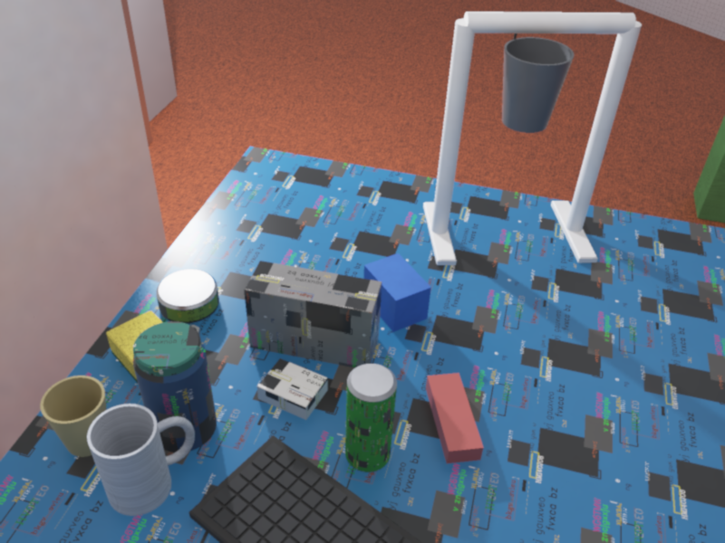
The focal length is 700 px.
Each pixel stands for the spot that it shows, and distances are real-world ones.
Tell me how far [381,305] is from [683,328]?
43.7 centimetres

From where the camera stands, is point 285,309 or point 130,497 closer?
point 130,497

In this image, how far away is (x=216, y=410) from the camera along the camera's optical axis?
0.87 m

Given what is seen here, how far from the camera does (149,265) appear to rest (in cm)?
155.4

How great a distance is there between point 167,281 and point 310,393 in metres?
0.29

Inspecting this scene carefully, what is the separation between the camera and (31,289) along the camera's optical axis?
46.06 inches

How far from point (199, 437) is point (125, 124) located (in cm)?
76.2

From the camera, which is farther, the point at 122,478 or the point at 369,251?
the point at 369,251

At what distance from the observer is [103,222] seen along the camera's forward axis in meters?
1.34

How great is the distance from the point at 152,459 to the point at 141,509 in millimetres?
72

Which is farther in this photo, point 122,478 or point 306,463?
point 306,463

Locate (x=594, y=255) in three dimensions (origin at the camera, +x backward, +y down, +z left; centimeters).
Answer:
(-111.6, -2.5, -36.9)

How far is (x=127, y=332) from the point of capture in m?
0.92

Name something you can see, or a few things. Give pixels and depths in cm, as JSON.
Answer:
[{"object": "box", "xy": [292, 388], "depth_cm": 87.1}, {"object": "block", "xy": [400, 291], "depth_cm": 96.2}, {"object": "cup", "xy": [532, 81], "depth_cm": 91.0}, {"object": "mug", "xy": [140, 469], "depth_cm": 71.7}]

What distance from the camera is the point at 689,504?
0.79 m

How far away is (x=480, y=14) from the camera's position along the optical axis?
3.031 ft

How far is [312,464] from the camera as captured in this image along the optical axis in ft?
2.63

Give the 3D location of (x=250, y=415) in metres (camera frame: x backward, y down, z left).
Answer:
(-0.868, 0.178, 0.138)
